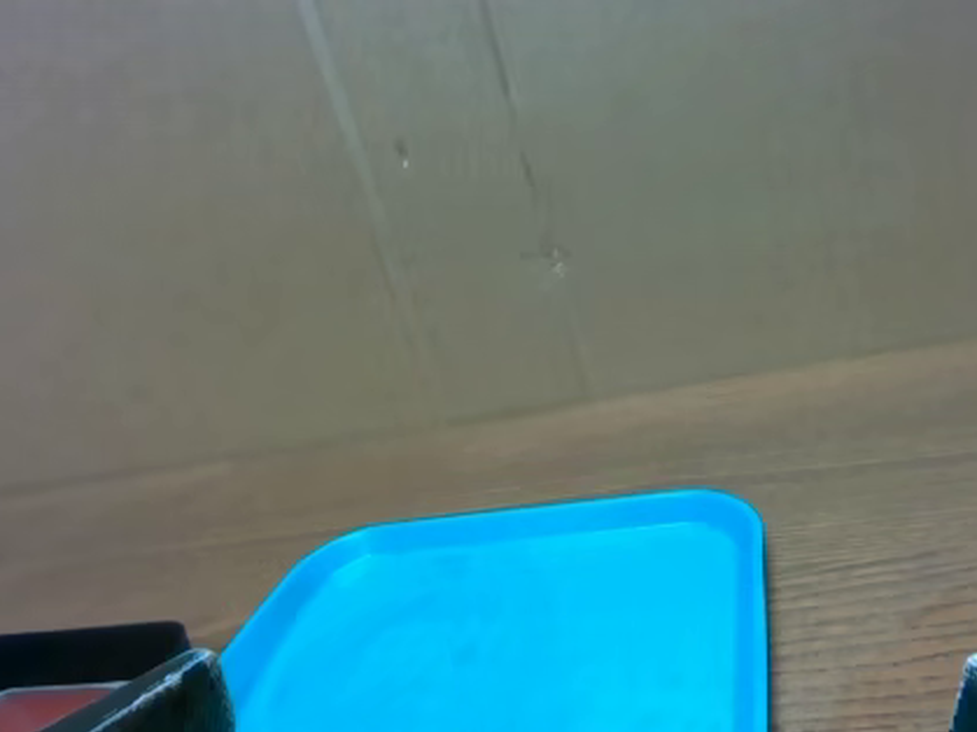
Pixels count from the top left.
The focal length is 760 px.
The approach-axis offset between the TCP and the tray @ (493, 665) is 0.220 meters.
Measured against the claw, the tray lies left.
